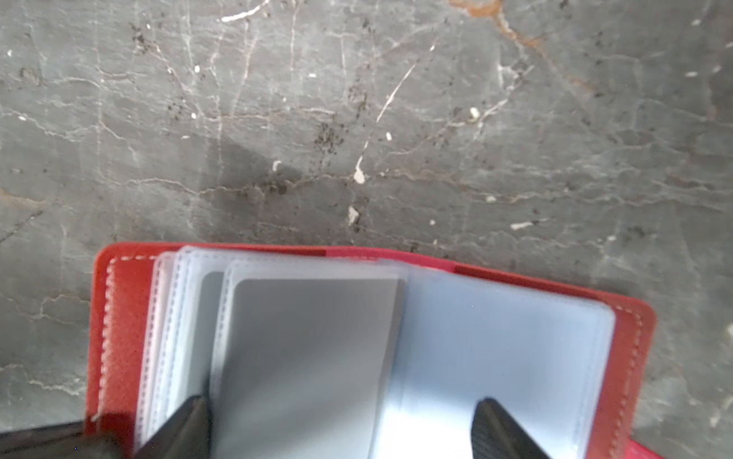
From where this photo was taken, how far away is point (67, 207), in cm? 13.5cm.
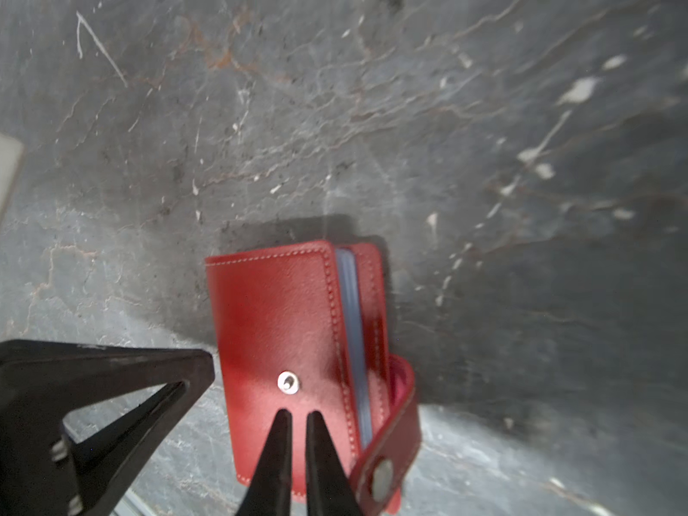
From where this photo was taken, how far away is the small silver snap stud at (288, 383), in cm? 11.7cm.
